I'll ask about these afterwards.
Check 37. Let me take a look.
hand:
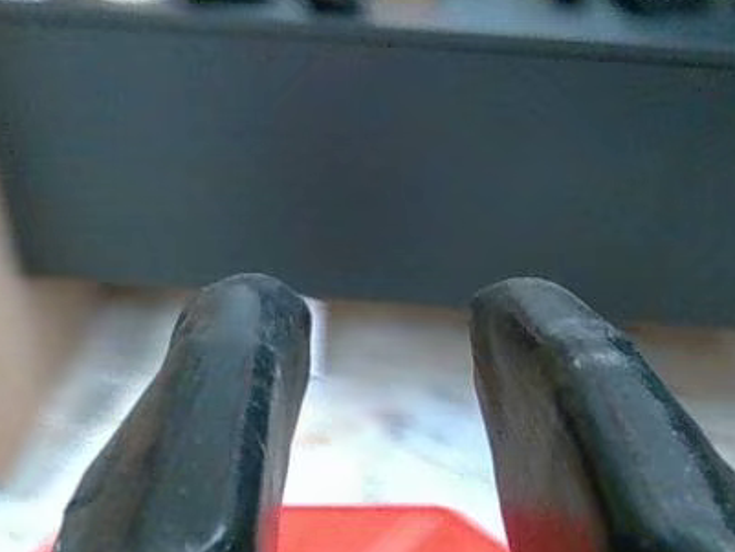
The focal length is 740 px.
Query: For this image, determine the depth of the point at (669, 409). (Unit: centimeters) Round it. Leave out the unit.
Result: 7
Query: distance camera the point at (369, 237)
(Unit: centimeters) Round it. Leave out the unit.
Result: 89
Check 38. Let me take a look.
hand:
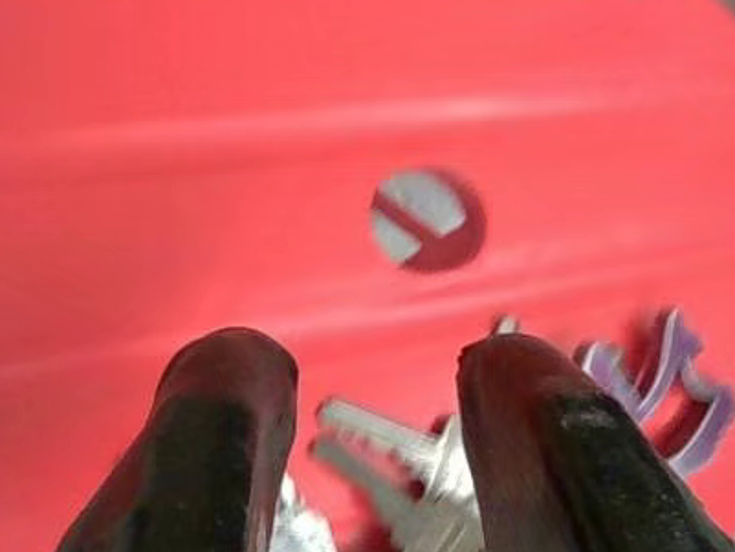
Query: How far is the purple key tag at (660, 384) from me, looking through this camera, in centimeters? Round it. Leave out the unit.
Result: 20
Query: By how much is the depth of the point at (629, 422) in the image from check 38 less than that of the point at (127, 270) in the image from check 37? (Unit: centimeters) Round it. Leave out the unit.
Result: 85
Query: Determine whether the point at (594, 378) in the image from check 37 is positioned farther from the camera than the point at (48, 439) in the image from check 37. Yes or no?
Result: No
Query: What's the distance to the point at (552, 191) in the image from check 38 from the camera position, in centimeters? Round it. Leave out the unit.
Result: 20
